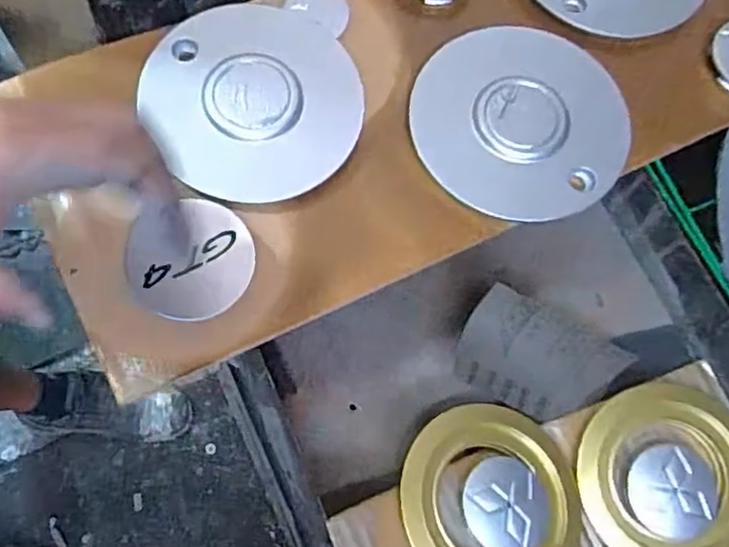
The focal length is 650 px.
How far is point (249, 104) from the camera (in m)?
0.413
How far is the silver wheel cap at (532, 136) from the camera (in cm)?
42.6
